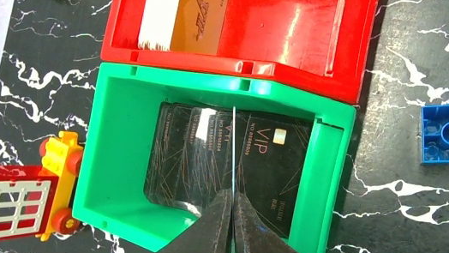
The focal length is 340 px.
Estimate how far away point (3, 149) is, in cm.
43.1
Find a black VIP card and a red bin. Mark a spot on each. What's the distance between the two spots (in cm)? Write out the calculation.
Black VIP card: at (166, 111), depth: about 29.6 cm
Red bin: at (301, 9), depth: about 26.3 cm
Difference across the image: about 13.5 cm
Depth difference = 29.6 - 26.3 = 3.3 cm
Straight-line distance = sqrt(difference across the image^2 + depth difference^2) = sqrt(13.5^2 + 3.3^2) = 13.9 cm
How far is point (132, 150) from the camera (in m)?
0.28
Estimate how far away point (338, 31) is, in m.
0.21
